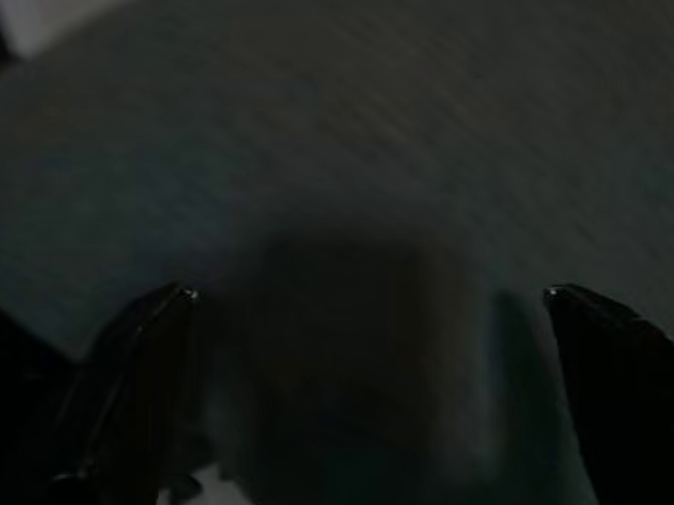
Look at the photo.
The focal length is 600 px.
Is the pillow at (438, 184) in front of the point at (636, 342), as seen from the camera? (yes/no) no
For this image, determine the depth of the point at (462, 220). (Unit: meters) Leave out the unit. 0.137
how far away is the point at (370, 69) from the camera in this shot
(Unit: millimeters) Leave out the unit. 141
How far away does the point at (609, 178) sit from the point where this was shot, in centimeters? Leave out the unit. 16.4
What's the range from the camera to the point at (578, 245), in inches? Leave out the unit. 5.9
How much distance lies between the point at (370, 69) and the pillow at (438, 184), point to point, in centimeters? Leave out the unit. 3.2
